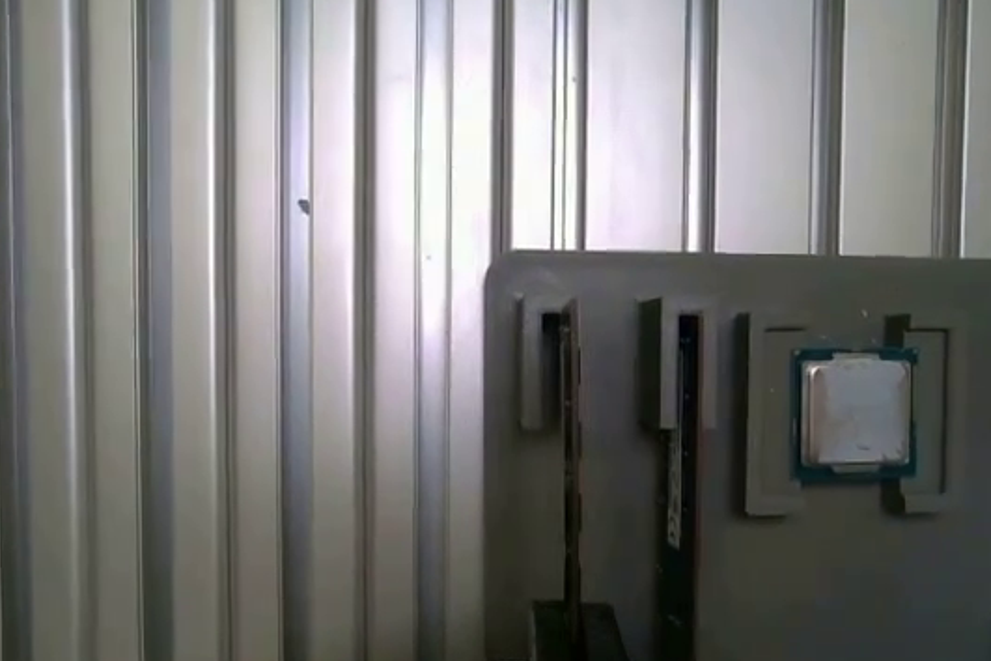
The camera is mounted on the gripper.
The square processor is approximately 3 centimetres in width.
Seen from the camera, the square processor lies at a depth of 20 centimetres.
